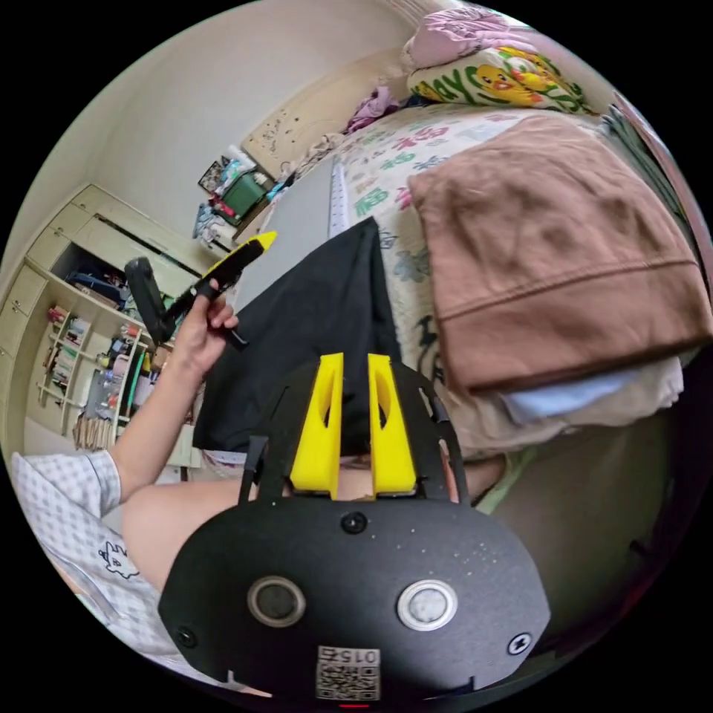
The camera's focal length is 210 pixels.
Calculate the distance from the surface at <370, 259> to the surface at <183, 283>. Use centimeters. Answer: approx. 280.1 centimeters
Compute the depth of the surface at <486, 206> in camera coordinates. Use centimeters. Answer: approx. 16.0 centimeters
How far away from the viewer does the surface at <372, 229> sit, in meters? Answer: approx. 0.338 meters
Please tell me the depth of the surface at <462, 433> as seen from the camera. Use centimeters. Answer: approx. 19.9 centimeters
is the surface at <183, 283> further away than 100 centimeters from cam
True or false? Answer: true
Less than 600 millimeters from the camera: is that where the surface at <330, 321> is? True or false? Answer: true
